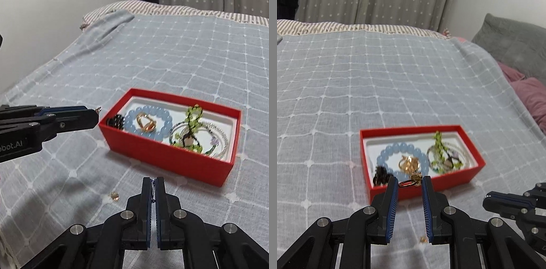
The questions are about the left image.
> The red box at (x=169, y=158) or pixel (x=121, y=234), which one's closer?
pixel (x=121, y=234)
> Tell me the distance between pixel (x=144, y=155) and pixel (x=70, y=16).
192.0 centimeters
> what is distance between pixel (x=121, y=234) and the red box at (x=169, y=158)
13.5 centimeters
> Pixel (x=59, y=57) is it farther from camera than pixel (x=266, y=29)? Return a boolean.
true
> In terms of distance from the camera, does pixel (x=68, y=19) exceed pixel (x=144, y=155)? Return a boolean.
true
